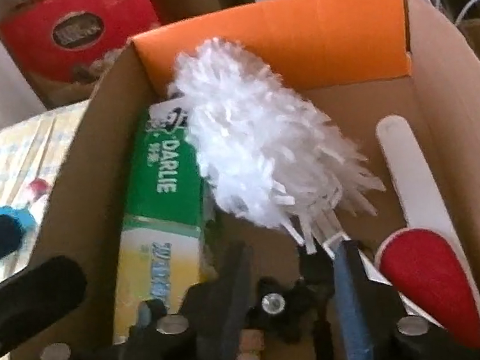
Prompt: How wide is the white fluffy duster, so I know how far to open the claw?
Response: My estimate is 79mm.

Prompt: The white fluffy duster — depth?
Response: Somewhere near 196mm.

